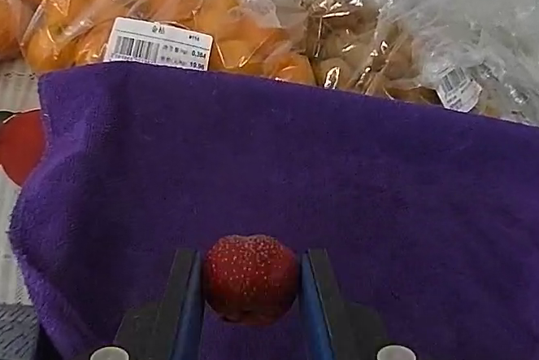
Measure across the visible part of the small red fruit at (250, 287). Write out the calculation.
Real size ≈ 2.2 cm
Opposite edges: (250, 235), (250, 324)
Size in the image = 324 − 235 = 89 px
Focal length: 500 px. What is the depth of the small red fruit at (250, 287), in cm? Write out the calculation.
Distance = focal length × real size ÷ size in the image = 500 × 2.2 ÷ 89 = 12.4 cm
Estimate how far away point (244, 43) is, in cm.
26.3
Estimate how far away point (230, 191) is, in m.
0.233
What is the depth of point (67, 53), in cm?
25.9
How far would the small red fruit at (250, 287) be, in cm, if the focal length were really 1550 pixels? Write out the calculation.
Distance = focal length × real size ÷ size in the image = 1550 × 2.2 ÷ 89 = 38.3 cm
